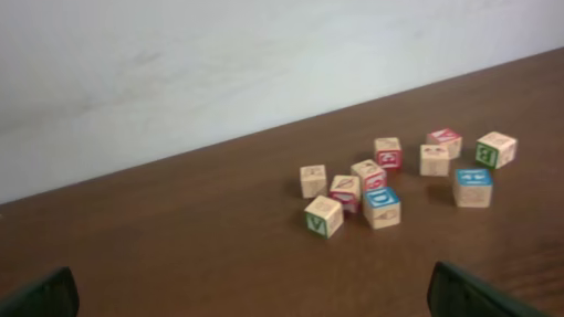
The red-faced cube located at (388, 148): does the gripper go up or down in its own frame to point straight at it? Down
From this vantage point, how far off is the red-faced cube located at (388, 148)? Roughly 46.2 centimeters
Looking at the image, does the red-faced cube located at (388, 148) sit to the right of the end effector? Yep
